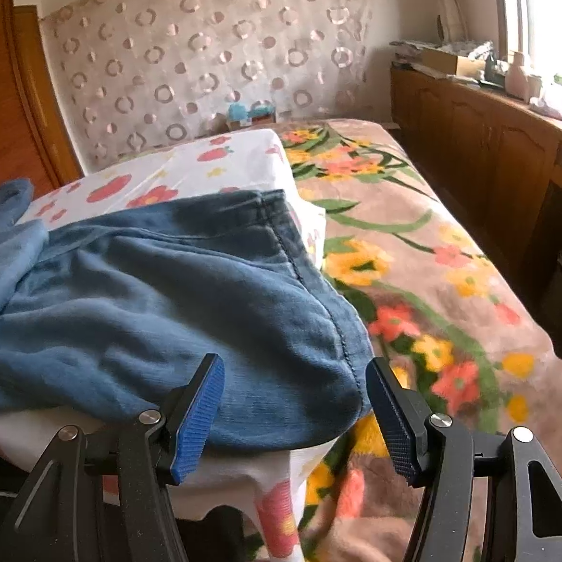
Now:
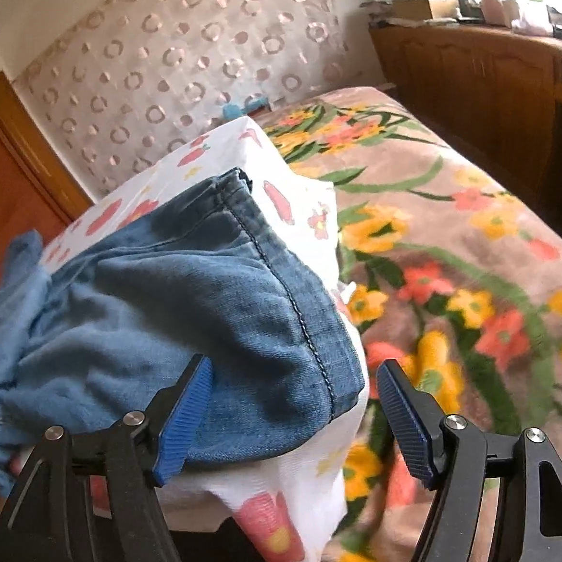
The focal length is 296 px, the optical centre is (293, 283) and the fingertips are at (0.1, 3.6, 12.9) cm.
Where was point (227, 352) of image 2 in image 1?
[273, 357]
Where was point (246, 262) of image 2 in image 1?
[289, 281]
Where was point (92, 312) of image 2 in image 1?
[107, 287]
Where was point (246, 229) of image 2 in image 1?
[285, 249]
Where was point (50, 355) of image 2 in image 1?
[56, 320]
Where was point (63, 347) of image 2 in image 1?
[75, 316]
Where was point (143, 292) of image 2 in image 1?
[180, 284]
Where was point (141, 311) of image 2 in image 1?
[172, 300]
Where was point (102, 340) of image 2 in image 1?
[132, 320]
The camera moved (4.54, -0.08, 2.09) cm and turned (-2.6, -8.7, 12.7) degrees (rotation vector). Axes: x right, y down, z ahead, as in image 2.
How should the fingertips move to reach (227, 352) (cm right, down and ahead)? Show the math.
In image 1: (273, 357)
Lens distortion: small
Corrected for the turn = (273, 357) rotated by (2.6, 8.7, -12.7) degrees = (333, 341)
Parallax in x = 333 - 227 = 106 px
Pixels from centre = 333 - 293 = 40 px
Depth = (focal length · move right - pixels from centre · move ahead) / parallax = (296 · 4.54 - 40 · 2.09) / 106 = (1343.84 - 83.6) / 106 = 1260.24 / 106 = 11.9 cm
Right of the camera ≈ -2.8 cm
Down from the camera ≈ 2.9 cm
Offset = (right, down, depth) - fingertips = (-2.8, 2.9, 11.9) - (0.1, 3.6, 12.9) = (-2.9, -0.7, -1.0) cm
Between the fingers? maybe
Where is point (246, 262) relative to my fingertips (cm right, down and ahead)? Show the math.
In image 1: (289, 281)
Lens distortion: small
Corrected for the turn = (289, 281) rotated by (2.6, 8.7, -12.7) degrees = (332, 263)
Parallax in x = 332 - 246 = 86 px
Pixels from centre = 332 - 293 = 39 px
Depth = (focal length · move right - pixels from centre · move ahead) / parallax = (296 · 4.54 - 39 · 2.09) / 86 = (1343.84 - 81.51) / 86 = 1262.33 / 86 = 14.7 cm
Right of the camera = (x - centre x) · depth / focal length = (246 - 293) · 14.7 / 296 = -2.3 cm
Down from the camera = (y - centre y) · depth / focal length = (262 - 283) · 14.7 / 296 = -1.0 cm
Offset = (right, down, depth) - fingertips = (-2.3, -1.0, 14.7) - (0.1, 3.6, 12.9) = (-2.4, -4.6, 1.8) cm
Between the fingers? no
